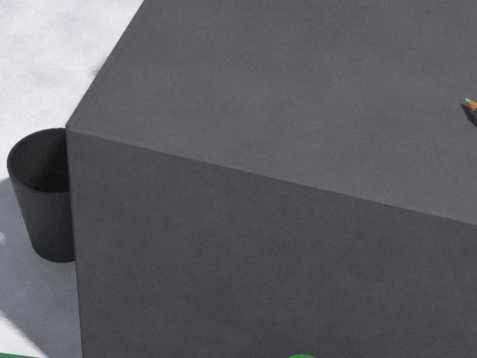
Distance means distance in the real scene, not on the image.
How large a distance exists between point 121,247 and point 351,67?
0.639 ft

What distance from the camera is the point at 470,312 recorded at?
1.879 feet

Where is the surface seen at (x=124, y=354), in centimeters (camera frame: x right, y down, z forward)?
(-8.6, 13.2, 70.0)

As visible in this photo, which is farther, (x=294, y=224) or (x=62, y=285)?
(x=62, y=285)

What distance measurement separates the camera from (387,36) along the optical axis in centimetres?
65.4

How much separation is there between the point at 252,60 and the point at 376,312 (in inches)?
7.26

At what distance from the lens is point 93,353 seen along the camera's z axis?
2.327ft

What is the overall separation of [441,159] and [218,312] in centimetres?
18.6

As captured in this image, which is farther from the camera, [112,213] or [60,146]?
[60,146]

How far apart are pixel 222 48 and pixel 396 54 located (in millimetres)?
120

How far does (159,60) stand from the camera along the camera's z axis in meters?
0.615

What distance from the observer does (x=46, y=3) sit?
3.782 feet

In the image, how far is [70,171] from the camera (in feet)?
1.907

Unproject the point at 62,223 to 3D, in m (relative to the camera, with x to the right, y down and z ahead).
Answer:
(-0.152, 0.038, 0.805)

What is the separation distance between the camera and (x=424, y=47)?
64.8 centimetres

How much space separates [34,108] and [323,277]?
1.705 feet

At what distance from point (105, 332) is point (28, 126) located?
0.364 metres

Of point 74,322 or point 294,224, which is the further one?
point 74,322

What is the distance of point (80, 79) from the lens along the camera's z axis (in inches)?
41.27

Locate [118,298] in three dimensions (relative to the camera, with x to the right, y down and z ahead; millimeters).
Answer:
(-84, 84, 656)

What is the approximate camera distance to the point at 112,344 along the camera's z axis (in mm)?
695
